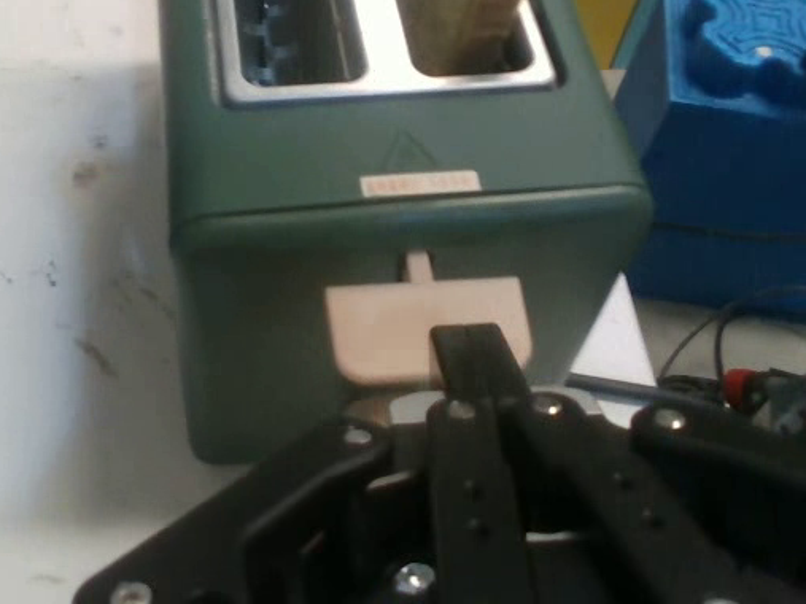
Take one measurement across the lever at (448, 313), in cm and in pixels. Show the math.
True size ≈ 5.0 cm
Opposite edges: (330, 334), (523, 301)
Apparent size = sqrt((523 - 330)^2 + (334 - 301)^2) = 196 px
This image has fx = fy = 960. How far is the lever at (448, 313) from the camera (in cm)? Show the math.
Distance from the camera = focal length * true size / apparent size = 960 * 5.0 / 196 = 24.5 cm
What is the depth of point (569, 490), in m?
0.119
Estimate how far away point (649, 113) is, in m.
0.881
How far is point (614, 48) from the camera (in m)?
1.179
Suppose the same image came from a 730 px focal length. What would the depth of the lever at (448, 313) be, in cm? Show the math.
Distance from the camera = focal length * true size / apparent size = 730 * 5.0 / 196 = 18.6 cm
